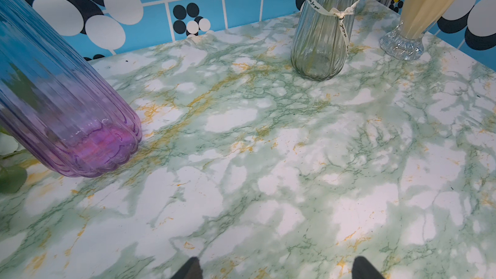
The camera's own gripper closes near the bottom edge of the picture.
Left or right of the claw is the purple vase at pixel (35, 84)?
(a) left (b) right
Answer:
a
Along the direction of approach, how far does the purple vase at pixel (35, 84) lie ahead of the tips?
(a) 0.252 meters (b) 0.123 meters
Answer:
b
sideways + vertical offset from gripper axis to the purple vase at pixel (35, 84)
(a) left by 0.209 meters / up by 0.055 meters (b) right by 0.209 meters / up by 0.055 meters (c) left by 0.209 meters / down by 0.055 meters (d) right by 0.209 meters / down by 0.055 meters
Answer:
a
